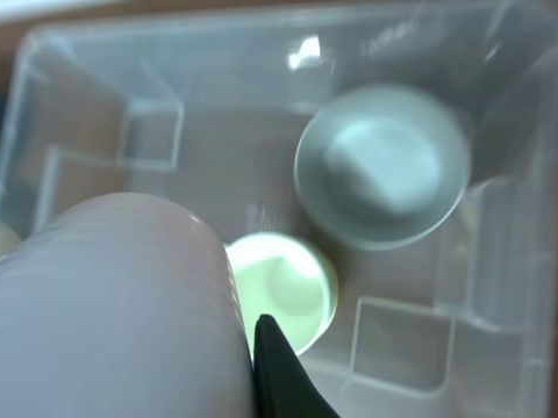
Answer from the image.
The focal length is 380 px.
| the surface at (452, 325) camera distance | 32.2 centimeters. |
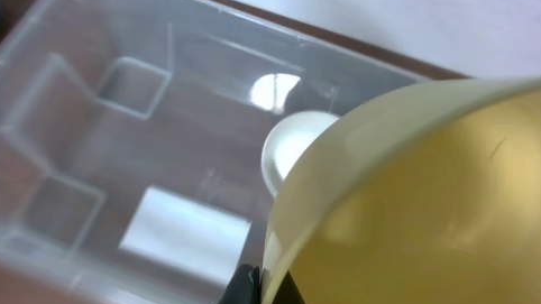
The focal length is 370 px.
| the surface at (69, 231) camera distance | 36.9 centimeters. |
